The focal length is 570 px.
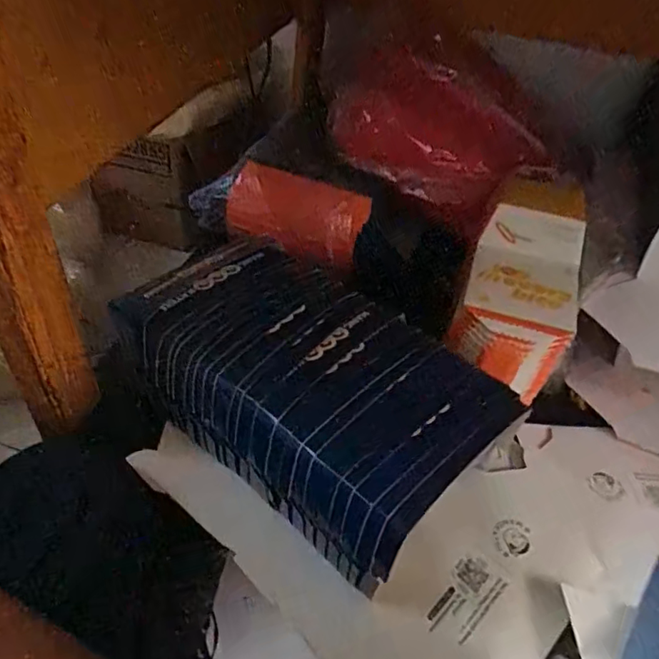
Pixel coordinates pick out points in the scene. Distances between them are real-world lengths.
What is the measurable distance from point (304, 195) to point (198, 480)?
369 mm

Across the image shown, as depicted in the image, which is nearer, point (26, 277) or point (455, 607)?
point (26, 277)

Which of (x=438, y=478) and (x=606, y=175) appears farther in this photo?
(x=606, y=175)

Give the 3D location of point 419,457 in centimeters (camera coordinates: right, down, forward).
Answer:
(6.6, 9.4, 41.6)

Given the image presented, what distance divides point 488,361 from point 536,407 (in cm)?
14.6

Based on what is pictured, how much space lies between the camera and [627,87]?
58.9cm

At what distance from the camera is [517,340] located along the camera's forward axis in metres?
0.538

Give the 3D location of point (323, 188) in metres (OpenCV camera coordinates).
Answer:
(-0.008, -0.174, 0.703)

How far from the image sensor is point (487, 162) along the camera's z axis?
2.240ft

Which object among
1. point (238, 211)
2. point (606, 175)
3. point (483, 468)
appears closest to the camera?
point (483, 468)

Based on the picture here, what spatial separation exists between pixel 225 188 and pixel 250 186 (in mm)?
36

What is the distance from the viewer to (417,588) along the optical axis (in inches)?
18.22

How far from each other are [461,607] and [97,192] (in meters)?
0.748

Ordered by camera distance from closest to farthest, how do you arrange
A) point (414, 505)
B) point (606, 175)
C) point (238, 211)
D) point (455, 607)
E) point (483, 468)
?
point (414, 505) → point (455, 607) → point (483, 468) → point (606, 175) → point (238, 211)

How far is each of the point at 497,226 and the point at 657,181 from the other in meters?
0.194

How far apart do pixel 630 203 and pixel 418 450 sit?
445mm

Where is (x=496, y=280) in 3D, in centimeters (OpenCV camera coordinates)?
(16.8, -4.9, 57.9)

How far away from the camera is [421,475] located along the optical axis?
1.325ft

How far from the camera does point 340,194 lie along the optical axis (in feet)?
2.285

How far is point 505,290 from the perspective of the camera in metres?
0.575

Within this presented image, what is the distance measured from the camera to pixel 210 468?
0.535m

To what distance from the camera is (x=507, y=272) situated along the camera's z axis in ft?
1.928

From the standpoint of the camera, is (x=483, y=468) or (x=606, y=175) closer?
(x=483, y=468)
